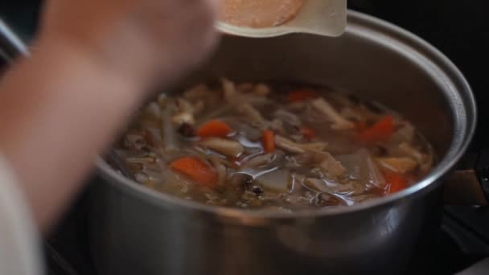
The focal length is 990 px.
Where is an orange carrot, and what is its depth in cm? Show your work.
Location: (195, 170)
Opposite edges: (173, 161), (218, 180)
Size in pixels = √((218 - 173)² + (180 - 161)²) = 49 px
Physical size ≈ 2.9 cm
Distance from the camera = focal length × physical size / size in pixels = 990 × 2.9 / 49 = 58.6 cm
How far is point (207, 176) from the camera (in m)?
0.58
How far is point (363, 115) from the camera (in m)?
0.67
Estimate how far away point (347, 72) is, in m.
0.68
